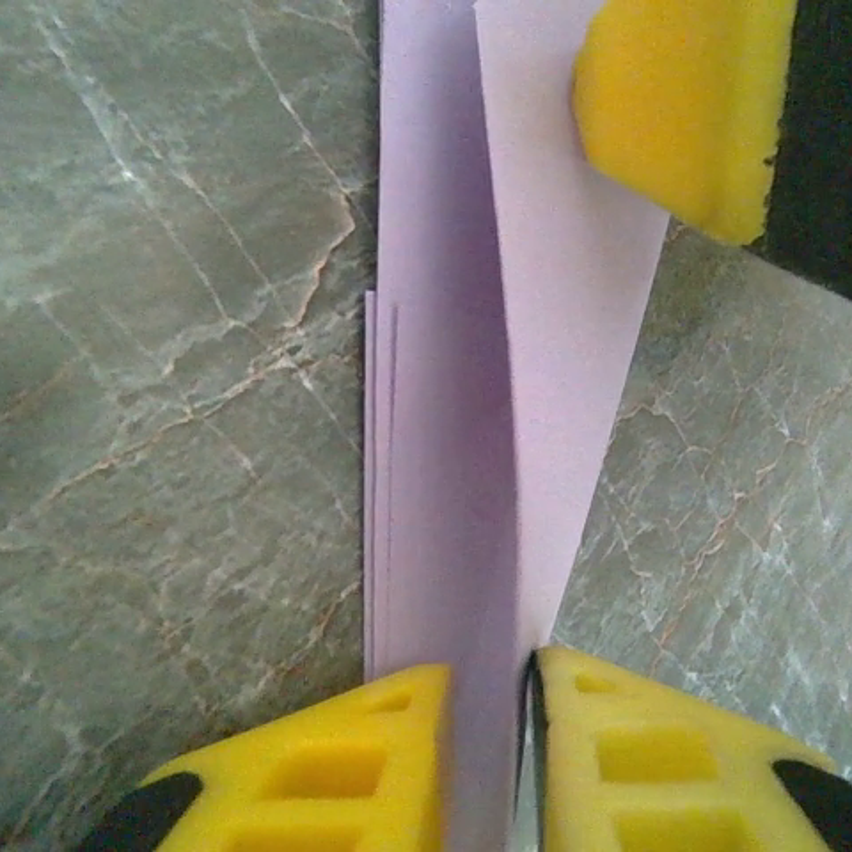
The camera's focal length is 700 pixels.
**How far must the jaws travel forward to reach the level of the paper at (497,373)?
a) 44mm
b) 15mm
c) 26mm
d) 9mm**
c) 26mm

**From the wrist cam's point of view, where is the paper at (497,373) relative to the gripper's aim, horizontally and vertically?
a) left 1mm / up 35mm
b) left 1mm / down 35mm**
a) left 1mm / up 35mm

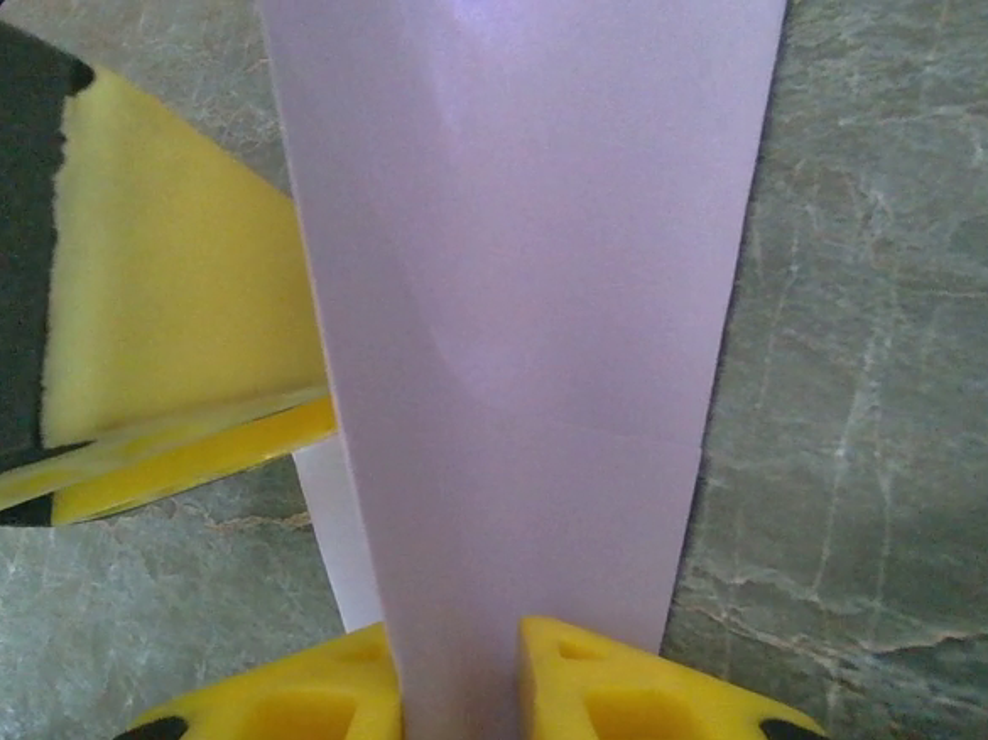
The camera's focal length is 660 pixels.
**How far must the jaws travel forward to reach the level of the lilac paper at (521,173)?
a) 60mm
b) 17mm
c) 32mm**
a) 60mm

**From the wrist cam's point of view, where is the lilac paper at (521,173) relative to the gripper's aim, horizontally and vertically?
a) right 9mm / up 57mm
b) right 9mm / down 57mm**
a) right 9mm / up 57mm

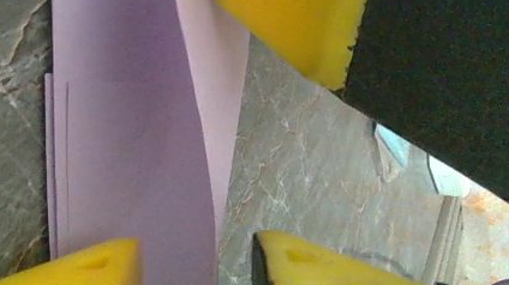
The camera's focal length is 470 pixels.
**How far must the jaws travel forward to reach the level of the paper at (149,58)?
a) 6mm
b) 42mm
c) 22mm
d) 11mm**
c) 22mm

**From the wrist cam's point of view, where is the paper at (149,58) relative to the gripper's aim, horizontally and vertically?
a) left 11mm / down 34mm
b) left 11mm / up 34mm**
b) left 11mm / up 34mm

